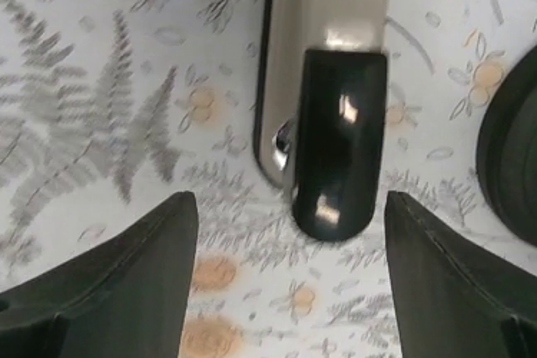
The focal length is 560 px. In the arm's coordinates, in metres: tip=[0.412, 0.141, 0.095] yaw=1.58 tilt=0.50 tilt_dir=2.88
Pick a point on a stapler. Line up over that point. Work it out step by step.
Stapler: at (321, 88)
Where the gripper would land: (266, 112)
Gap right in the picture: about 0.013 m
Gap up in the picture: about 0.023 m
Picture right, in the arm's axes = (cos(yaw), sin(yaw)) = (cos(1.58), sin(1.58)) = (-0.009, 1.000)
Picture up, in the arm's axes = (-sin(yaw), cos(yaw)) = (-1.000, -0.009)
Move = gap right * picture right + gap up * picture up = 0.013 * (-0.009, 1.000) + 0.023 * (-1.000, -0.009) = (-0.023, 0.013) m
Goal = tip + move = (0.412, 0.141) + (-0.023, 0.013) = (0.389, 0.154) m
Length of the move = sqrt((-0.023)^2 + 0.013^2) = 0.026 m
Lined up before moving (within 0.02 m)? 0.026 >= 0.02, so no
